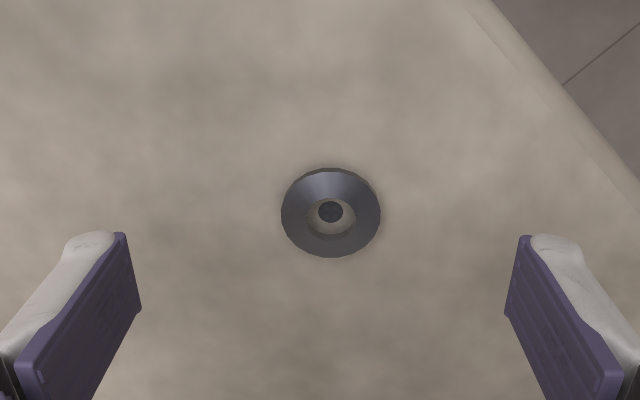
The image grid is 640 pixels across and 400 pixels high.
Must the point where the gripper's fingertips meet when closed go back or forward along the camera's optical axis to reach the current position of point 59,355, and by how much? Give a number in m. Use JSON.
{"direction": "back", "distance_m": 0.036}

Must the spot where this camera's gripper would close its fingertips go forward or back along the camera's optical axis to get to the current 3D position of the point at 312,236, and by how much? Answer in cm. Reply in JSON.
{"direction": "forward", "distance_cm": 3.3}

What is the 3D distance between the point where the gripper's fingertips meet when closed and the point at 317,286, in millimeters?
51

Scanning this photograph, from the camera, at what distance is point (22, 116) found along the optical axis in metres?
0.157

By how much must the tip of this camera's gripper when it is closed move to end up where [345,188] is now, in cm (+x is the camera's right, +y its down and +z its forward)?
(0.8, -2.2, 2.6)

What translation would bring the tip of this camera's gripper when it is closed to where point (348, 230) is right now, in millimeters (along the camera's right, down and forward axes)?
(9, -8, 35)

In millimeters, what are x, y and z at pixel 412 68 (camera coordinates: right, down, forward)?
(26, -37, 147)

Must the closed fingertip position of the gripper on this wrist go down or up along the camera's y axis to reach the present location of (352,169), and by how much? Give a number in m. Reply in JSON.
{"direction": "up", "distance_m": 0.028}

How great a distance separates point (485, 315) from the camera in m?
0.188

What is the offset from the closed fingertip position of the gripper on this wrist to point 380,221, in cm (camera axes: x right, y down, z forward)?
(1.9, -1.1, 3.6)

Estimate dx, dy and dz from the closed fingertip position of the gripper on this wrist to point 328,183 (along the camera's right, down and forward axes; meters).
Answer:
(0.002, -0.023, 0.025)

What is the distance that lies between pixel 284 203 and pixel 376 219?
30 mm

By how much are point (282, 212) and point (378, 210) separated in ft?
0.100

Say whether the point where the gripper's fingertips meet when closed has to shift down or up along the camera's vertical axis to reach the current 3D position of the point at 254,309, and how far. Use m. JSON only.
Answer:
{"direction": "down", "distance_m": 0.022}

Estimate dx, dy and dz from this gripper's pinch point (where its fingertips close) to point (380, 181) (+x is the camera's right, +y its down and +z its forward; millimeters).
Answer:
(19, -24, 29)

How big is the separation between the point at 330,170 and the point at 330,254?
30 millimetres

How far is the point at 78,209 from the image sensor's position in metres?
0.172

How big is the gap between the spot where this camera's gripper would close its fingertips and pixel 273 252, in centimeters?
4.6

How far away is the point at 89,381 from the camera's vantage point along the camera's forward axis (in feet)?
0.369

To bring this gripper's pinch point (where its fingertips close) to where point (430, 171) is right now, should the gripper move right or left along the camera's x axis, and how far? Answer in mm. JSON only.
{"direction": "right", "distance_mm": 34}
